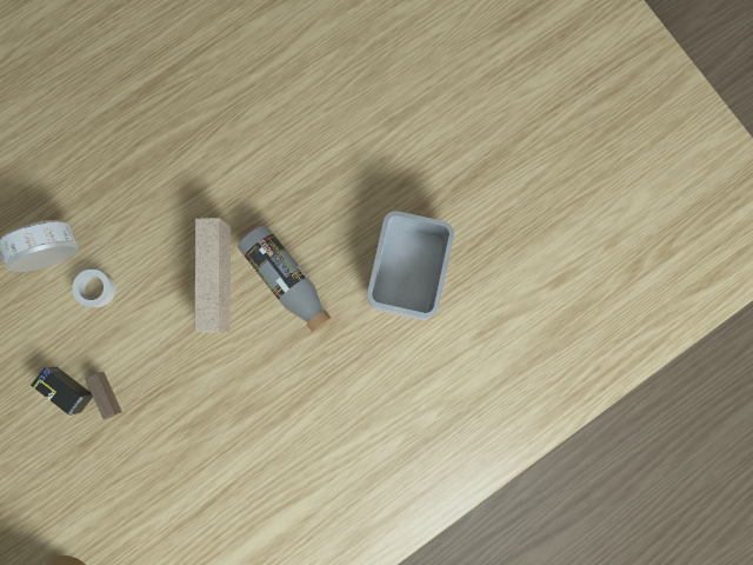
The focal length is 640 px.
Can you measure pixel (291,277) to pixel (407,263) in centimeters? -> 15.2
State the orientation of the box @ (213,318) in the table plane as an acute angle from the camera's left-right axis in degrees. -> 89
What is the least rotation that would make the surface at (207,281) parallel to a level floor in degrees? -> 0
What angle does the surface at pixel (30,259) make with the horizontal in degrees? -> 89
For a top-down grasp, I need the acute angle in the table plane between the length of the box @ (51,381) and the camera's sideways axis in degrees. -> 37
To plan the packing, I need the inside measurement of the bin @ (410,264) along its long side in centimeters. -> 10.5
